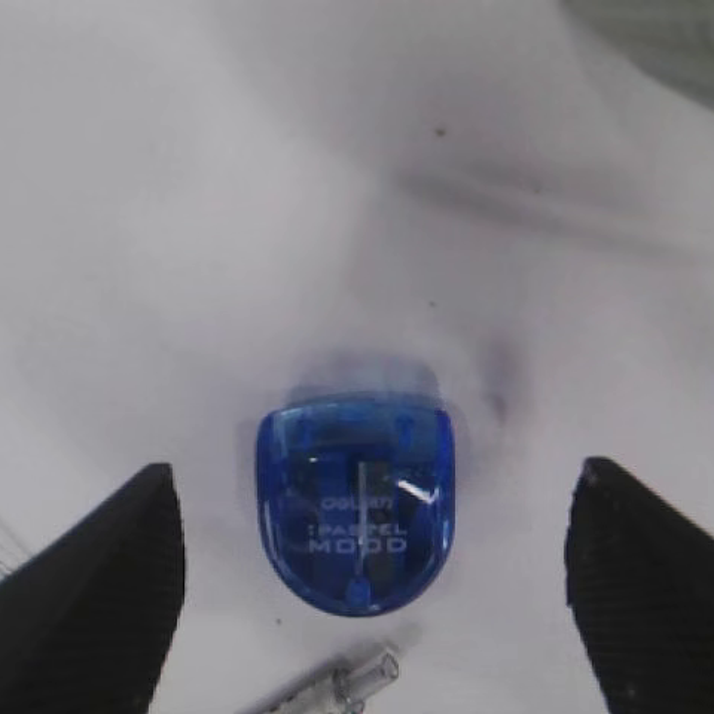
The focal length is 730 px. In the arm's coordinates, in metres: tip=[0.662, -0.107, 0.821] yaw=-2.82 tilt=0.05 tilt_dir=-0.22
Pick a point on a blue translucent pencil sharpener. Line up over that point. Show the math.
Blue translucent pencil sharpener: at (353, 469)
Where the gripper would land: (372, 453)
Offset right in the image ≈ -0.004 m
Offset up in the image ≈ -0.002 m
Image right, in the arm's axes = (cos(yaw), sin(yaw)) = (cos(-2.82), sin(-2.82)) = (-0.949, -0.316)
Image up, in the arm's axes = (-sin(yaw), cos(yaw)) = (0.316, -0.949)
Move = offset right × image right + offset up × image up = -0.004 × (-0.949, -0.316) + (-0.002) × (0.316, -0.949) = (0.003, 0.003) m
Target = tip + move = (0.662, -0.107) + (0.003, 0.003) = (0.665, -0.104) m
Distance to move = √(0.003² + 0.003²) = 0.004 m
Lined up before moving (within 0.02 m)? 0.004 < 0.02, so yes
